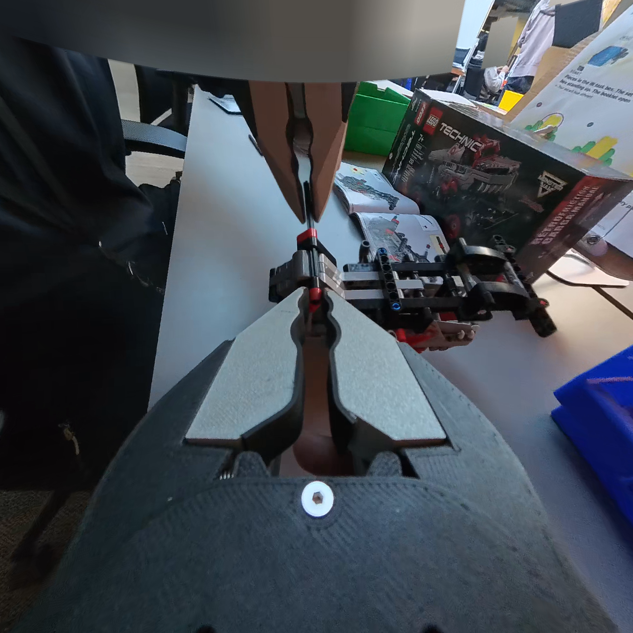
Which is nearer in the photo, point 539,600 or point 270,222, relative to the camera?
point 539,600

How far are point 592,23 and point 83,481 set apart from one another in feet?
8.355

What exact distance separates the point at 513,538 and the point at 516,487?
0.036ft

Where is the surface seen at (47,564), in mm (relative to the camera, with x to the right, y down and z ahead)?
(-568, 524, 561)

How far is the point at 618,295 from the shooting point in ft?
1.331

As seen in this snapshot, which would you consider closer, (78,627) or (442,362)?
(78,627)

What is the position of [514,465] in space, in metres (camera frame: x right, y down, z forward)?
(0.044, 0.033, 0.059)

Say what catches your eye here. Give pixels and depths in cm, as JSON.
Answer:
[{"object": "open instruction booklet", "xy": [394, 219], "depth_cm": 38.5}, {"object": "axle", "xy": [311, 260], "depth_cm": 16.4}, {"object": "green bin", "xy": [373, 116], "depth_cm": 55.3}]

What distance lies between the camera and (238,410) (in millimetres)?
71

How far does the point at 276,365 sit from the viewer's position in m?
0.085

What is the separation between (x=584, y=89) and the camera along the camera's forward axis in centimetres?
37.8

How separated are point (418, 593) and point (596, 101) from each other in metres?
0.597

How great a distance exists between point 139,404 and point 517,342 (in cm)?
41.0

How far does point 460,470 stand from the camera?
0.058 m

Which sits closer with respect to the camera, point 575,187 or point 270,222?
point 575,187

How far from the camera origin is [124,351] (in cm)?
28.7

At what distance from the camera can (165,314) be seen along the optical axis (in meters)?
0.221

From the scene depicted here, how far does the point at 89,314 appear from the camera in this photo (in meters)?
0.263
